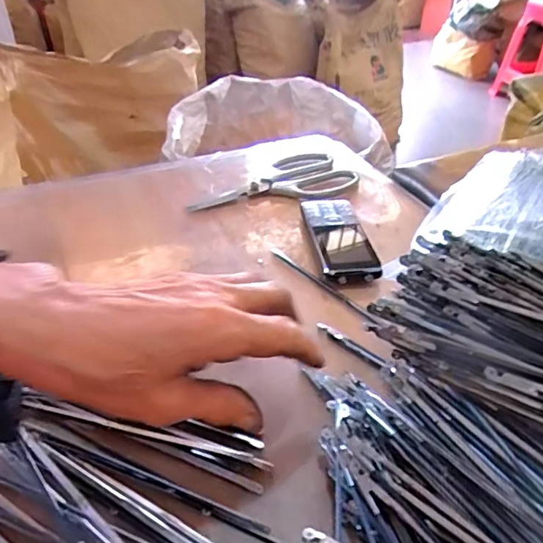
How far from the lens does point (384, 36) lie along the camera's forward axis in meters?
1.93

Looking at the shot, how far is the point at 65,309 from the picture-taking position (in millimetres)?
237

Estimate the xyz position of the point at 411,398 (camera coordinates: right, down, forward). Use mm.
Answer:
(82, 74, 305)

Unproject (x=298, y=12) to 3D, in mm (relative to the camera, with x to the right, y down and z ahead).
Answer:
(98, -926, 1821)

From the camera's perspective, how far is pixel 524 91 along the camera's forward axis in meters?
1.63

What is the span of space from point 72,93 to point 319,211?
533 millimetres

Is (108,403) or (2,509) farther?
(2,509)

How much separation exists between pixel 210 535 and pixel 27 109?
2.558ft

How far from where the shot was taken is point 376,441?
0.29 meters

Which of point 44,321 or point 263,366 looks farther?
point 263,366

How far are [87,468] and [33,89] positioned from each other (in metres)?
0.70

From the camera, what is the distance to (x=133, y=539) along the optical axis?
10.91 inches

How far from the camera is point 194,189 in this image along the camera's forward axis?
0.56m

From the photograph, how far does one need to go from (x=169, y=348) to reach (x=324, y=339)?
18.9 cm

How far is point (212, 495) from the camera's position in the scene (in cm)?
29.7

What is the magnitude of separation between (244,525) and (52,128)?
787 millimetres

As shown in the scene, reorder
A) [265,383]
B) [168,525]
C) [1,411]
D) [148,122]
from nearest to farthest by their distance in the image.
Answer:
[1,411] → [168,525] → [265,383] → [148,122]

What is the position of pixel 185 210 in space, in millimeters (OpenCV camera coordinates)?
(-89, -63, 537)

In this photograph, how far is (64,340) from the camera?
228mm

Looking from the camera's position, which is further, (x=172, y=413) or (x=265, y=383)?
(x=265, y=383)

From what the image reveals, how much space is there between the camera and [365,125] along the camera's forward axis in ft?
2.56

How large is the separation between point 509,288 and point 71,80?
0.74 metres

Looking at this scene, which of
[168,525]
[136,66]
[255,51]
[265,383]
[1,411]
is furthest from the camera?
[255,51]
